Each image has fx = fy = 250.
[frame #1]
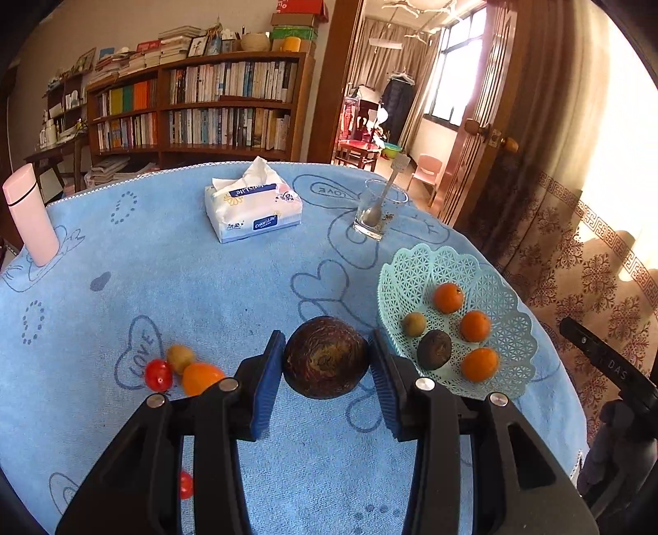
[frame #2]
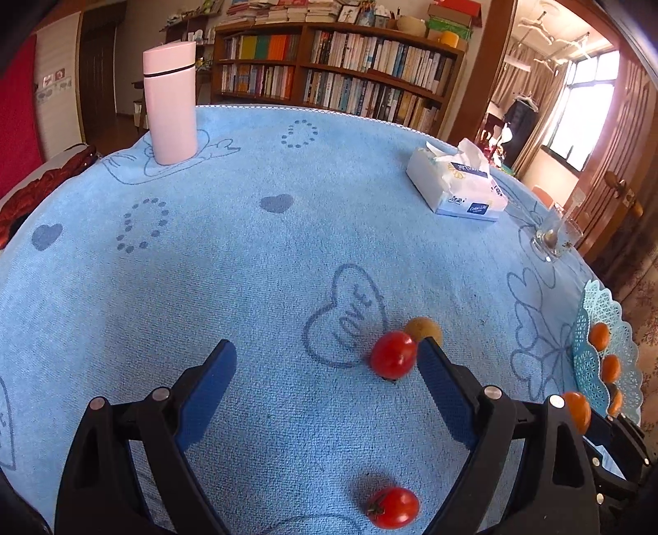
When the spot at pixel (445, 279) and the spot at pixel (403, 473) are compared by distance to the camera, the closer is the spot at pixel (403, 473).
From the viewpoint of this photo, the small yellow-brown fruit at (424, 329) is 149 mm away.
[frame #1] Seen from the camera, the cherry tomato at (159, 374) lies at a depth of 162 mm.
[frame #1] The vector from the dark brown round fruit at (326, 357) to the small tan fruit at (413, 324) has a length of 179 mm.
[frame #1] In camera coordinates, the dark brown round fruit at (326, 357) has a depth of 103 mm.
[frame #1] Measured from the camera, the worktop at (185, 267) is 273 mm away.
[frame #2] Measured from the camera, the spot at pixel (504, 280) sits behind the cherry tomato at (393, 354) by 89 mm.
